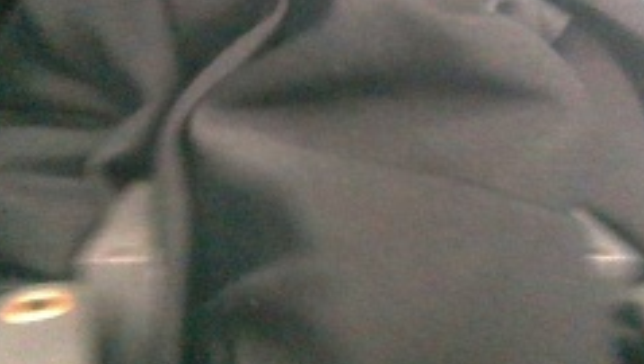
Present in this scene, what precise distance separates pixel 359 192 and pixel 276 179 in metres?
0.012

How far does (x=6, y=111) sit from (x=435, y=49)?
0.073m

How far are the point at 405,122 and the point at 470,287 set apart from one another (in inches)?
1.00

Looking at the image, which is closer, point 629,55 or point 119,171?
point 119,171

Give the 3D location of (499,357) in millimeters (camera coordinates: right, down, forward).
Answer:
(21, 21, 72)

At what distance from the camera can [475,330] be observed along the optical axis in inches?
2.87

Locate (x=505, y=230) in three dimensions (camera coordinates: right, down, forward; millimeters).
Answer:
(24, 6, 80)

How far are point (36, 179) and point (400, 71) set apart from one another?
6.0 centimetres

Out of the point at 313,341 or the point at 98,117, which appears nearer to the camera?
the point at 313,341

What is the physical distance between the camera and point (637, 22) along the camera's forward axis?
0.355 ft

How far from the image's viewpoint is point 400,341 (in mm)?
72

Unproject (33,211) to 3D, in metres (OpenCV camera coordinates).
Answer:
(-0.046, 0.005, 0.090)

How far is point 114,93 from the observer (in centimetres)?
9.2

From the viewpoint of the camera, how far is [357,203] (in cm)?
8.0

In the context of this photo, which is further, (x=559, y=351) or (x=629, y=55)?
(x=629, y=55)

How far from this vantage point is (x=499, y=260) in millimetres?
78

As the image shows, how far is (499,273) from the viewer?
3.03 inches

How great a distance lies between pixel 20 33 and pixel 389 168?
0.068 metres

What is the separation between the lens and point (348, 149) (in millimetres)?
85

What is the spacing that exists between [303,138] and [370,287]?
0.024 metres

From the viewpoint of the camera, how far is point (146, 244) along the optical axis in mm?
78
